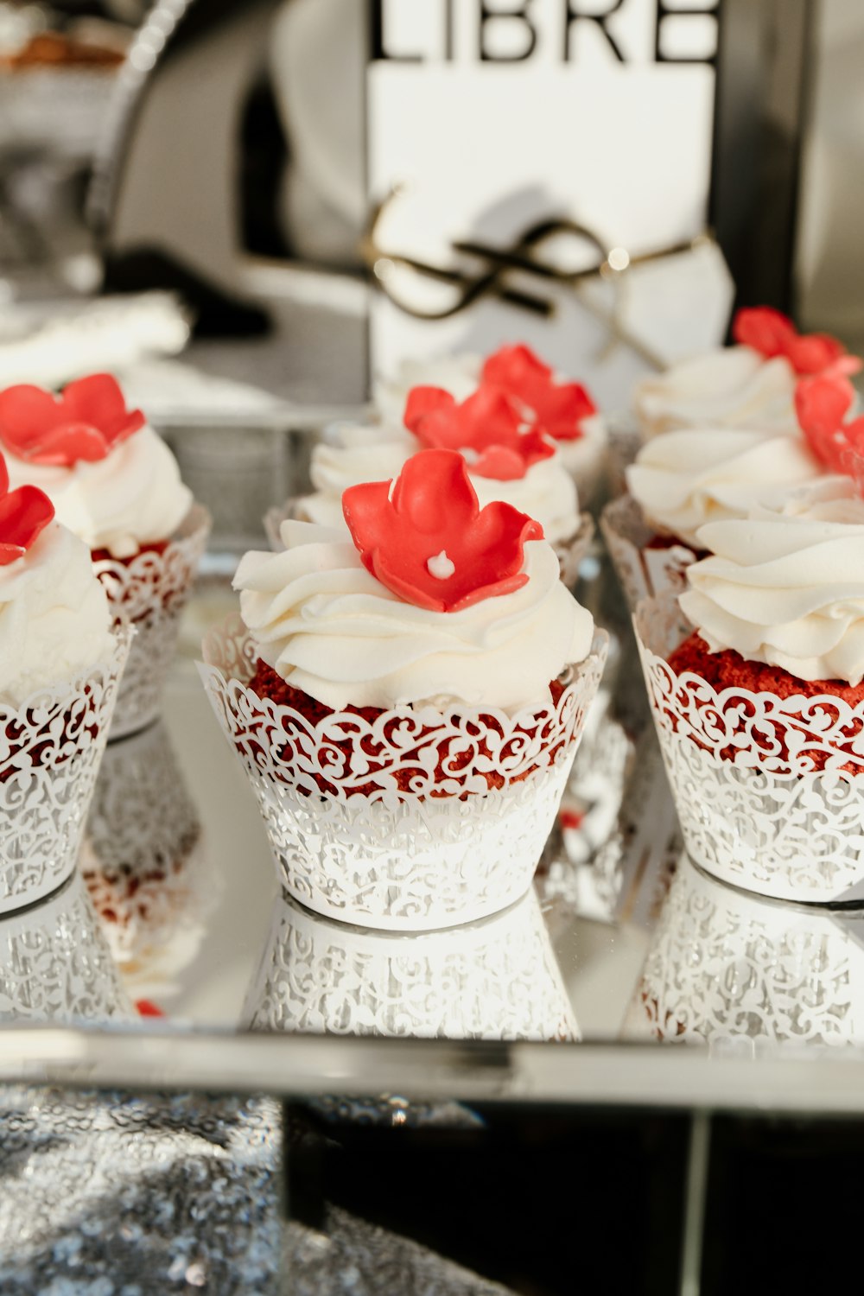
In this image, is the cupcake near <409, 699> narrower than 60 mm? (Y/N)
N.
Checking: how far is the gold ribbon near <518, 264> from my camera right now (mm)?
716 mm.
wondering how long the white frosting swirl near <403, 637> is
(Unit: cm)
6.8 cm.
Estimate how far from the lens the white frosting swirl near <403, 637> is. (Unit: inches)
16.2 in.
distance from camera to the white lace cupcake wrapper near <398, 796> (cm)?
41.6 cm.
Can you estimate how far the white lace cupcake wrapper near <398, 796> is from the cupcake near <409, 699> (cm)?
2.2 cm.
